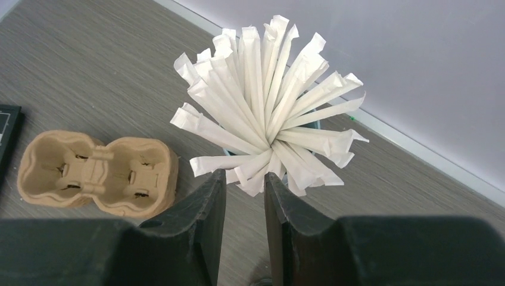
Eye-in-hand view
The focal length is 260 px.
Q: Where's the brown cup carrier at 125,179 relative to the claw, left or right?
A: left
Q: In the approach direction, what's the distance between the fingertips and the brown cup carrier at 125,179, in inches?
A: approximately 4.8 inches
